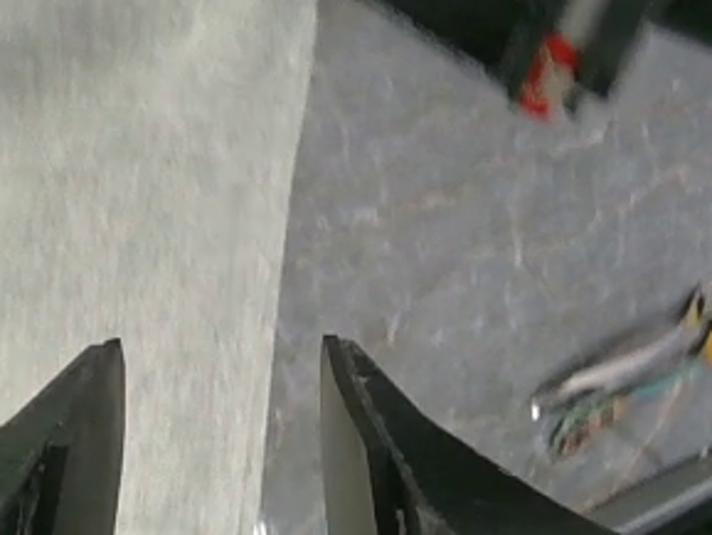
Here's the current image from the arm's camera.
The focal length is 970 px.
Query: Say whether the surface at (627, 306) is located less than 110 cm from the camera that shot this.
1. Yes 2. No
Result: 1
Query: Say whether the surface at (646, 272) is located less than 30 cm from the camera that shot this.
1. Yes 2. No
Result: 2
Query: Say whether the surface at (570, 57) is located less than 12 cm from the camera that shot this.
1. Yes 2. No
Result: 2
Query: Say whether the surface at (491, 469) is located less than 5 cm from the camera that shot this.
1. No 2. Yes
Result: 1
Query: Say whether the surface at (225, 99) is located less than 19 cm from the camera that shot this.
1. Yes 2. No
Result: 2
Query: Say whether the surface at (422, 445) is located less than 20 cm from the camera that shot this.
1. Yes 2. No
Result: 1
